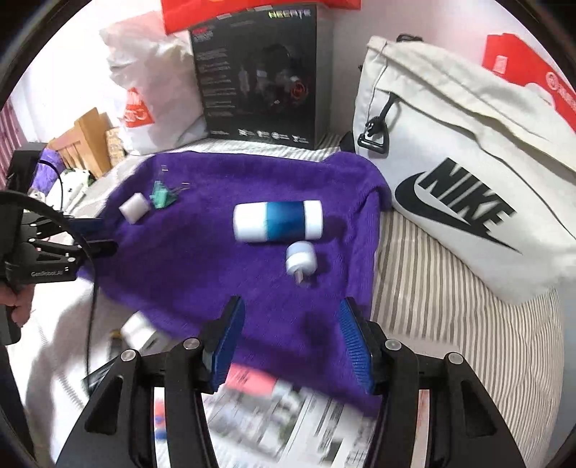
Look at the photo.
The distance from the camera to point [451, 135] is 141 mm.
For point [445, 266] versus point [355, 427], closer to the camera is point [355, 427].
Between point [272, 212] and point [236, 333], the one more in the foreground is point [236, 333].
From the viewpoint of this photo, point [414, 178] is 185 mm away.
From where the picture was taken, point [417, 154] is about 171 mm away.
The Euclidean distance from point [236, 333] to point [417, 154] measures 204 mm.
